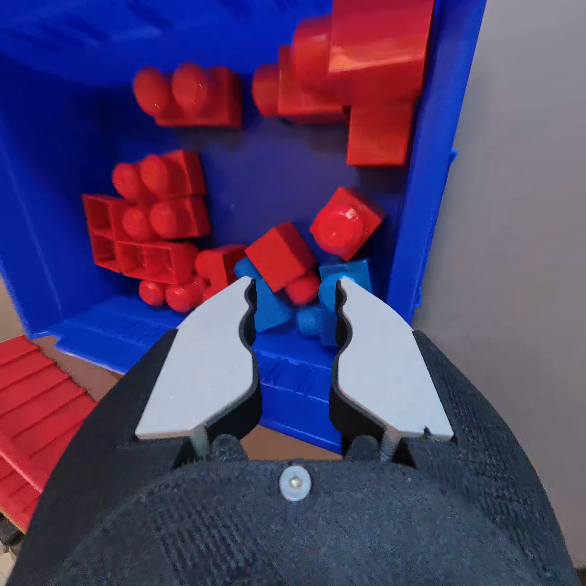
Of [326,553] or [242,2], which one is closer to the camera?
[326,553]

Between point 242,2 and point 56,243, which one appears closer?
point 242,2

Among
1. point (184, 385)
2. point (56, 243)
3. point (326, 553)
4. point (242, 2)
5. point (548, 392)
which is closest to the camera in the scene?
point (326, 553)

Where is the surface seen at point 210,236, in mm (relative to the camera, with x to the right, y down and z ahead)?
(-74, -50, 244)

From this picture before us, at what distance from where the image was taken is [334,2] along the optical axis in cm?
11.0

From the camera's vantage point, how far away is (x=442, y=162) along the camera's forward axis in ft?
0.401

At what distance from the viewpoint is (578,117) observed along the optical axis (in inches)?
5.34

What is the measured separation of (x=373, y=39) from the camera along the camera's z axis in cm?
10.6

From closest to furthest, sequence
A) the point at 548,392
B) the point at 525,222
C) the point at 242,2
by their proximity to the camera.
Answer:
the point at 242,2 → the point at 525,222 → the point at 548,392

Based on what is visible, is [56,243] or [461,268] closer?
[461,268]

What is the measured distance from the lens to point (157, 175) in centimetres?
19.5

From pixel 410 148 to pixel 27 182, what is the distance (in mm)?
275

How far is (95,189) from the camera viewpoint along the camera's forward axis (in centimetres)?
25.0

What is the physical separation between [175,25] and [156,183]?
0.290ft

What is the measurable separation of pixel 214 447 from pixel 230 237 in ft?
0.653

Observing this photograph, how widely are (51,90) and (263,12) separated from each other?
19.1 centimetres

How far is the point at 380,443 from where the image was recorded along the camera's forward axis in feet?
0.209

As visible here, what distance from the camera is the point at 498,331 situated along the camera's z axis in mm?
183

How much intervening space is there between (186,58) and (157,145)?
0.080 m

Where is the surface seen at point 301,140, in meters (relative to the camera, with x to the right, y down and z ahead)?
(0.006, -0.104, 0.187)

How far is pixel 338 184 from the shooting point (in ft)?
0.615

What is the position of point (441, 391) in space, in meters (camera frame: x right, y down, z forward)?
(0.040, 0.027, 0.071)

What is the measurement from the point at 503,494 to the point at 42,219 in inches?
12.35
